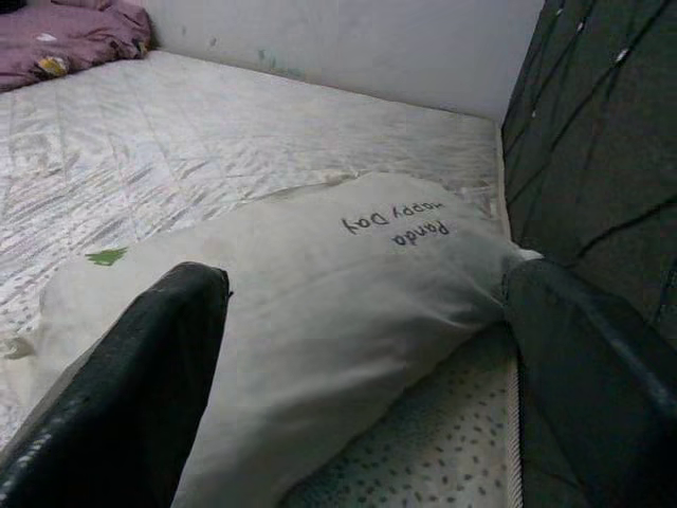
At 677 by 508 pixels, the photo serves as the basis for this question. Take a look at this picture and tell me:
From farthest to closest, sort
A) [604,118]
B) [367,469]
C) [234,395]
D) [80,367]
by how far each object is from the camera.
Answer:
[604,118]
[367,469]
[234,395]
[80,367]

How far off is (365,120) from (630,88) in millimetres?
794

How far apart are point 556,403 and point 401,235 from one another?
1.292 feet

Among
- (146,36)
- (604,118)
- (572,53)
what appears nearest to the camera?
(604,118)

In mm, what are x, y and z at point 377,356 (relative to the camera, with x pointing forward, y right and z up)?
(384, 34, -93)

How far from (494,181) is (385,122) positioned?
0.370 metres

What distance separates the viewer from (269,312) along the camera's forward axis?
367 mm

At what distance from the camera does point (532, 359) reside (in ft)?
0.298

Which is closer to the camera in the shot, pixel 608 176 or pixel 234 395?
pixel 234 395

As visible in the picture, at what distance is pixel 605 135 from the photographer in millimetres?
474

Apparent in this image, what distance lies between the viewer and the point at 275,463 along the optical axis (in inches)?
12.28

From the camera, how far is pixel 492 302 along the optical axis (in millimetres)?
497

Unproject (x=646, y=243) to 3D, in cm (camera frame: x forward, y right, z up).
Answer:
(33.7, 24.0, 0.5)

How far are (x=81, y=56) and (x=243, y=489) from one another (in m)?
1.385

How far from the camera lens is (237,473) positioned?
0.955 feet

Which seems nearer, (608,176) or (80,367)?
(80,367)

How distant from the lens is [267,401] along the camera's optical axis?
31.2 cm

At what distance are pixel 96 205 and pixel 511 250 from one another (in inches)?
25.76

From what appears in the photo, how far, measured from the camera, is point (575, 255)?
463 mm

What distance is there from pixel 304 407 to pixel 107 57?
1.406 meters

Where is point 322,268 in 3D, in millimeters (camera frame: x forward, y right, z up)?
(412, -15, -17)

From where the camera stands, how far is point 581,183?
0.505 m

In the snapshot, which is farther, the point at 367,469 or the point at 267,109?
the point at 267,109
